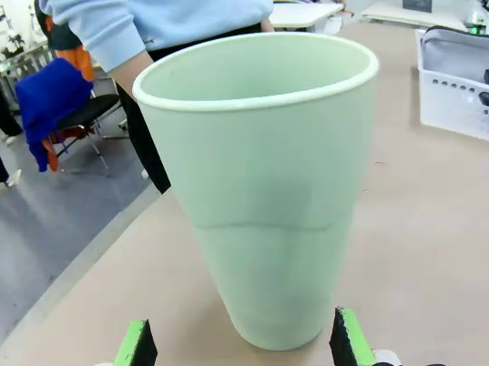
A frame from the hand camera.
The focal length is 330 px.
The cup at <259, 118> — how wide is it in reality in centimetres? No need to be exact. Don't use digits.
seven centimetres
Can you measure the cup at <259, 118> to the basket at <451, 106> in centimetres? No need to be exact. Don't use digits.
thirty-seven centimetres
